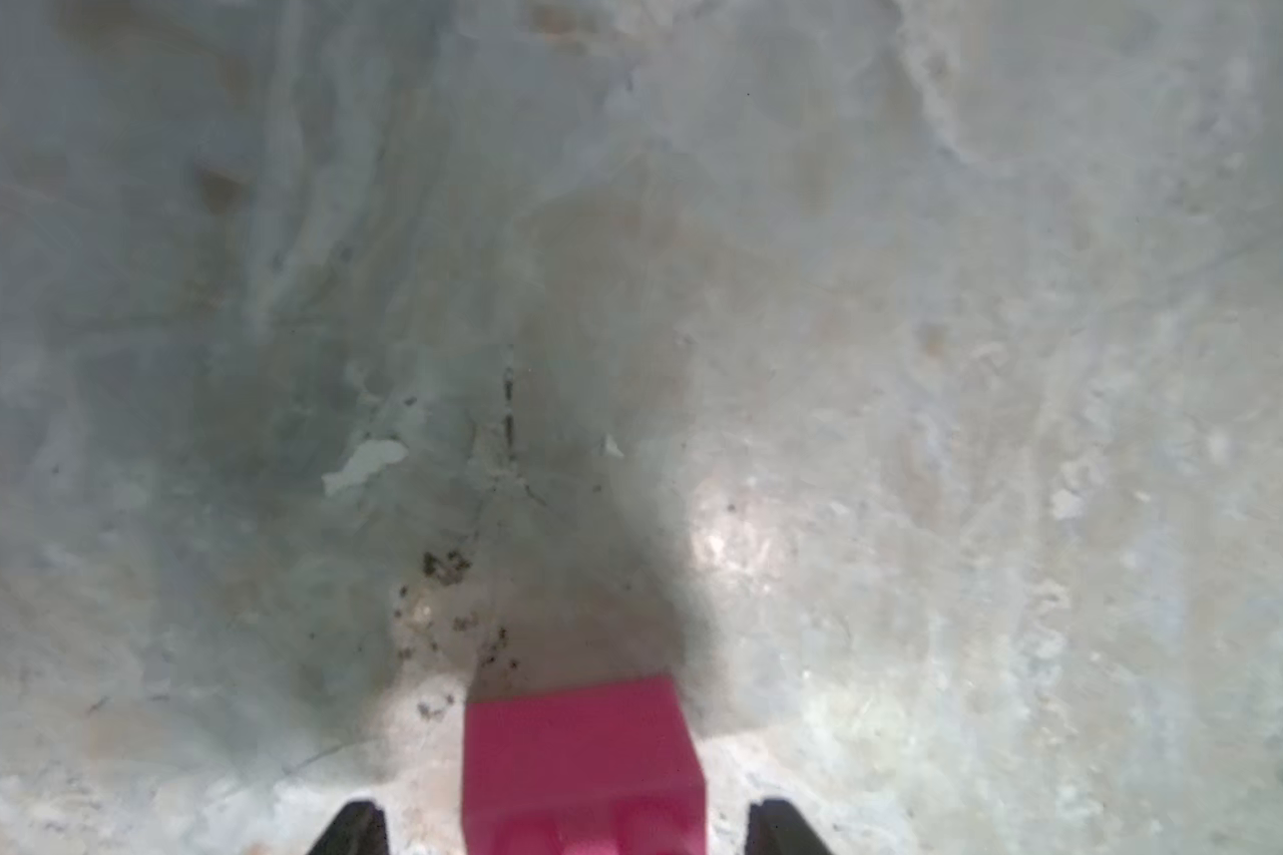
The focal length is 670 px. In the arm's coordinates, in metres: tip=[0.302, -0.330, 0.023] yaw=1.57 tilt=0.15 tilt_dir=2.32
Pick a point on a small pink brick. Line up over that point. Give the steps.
Small pink brick: at (583, 829)
Going straight down, the gripper lands at: (566, 827)
Gap right in the image: about 0.002 m
Gap up in the image: about 0.002 m
Image right, in the arm's axes = (cos(yaw), sin(yaw)) = (cos(1.57), sin(1.57)) = (0.001, 1.000)
Image up, in the arm's axes = (-sin(yaw), cos(yaw)) = (-1.000, 0.001)
Move = gap right * image right + gap up * image up = 0.002 * (0.001, 1.000) + 0.002 * (-1.000, 0.001) = (-0.002, 0.002) m
Target = tip + move = (0.302, -0.330) + (-0.002, 0.002) = (0.300, -0.328) m
Distance to move = sqrt((-0.002)^2 + 0.002^2) = 0.003 m
Lined up to begin with (within 0.02 m)? 0.003 < 0.02, so yes
